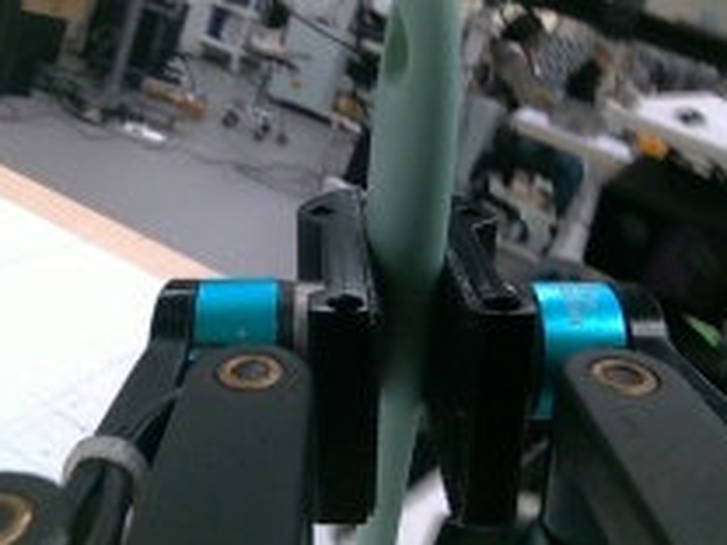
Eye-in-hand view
How far is the spatula at pixel 410,204 from me, looking through this camera?
[A] 91 millimeters [B] 158 millimeters [C] 272 millimeters
A

I want to know how far the spot at pixel 669,473 is from the camera.
[A] 60 millimeters [B] 108 millimeters
A

Less than 50 millimeters from the camera: is that where the spot at pixel 487,351 is?
[A] No [B] Yes
A

Which one is farther, camera-wise: the spot at pixel 435,298 or the spot at pixel 110,124?
[A] the spot at pixel 110,124 [B] the spot at pixel 435,298
A

nearer the camera? the spot at pixel 463,277 or the spot at pixel 141,29
[A] the spot at pixel 463,277 [B] the spot at pixel 141,29
A

Check: the spot at pixel 620,379 nearer than 90 millimeters to camera?
[A] Yes [B] No
A

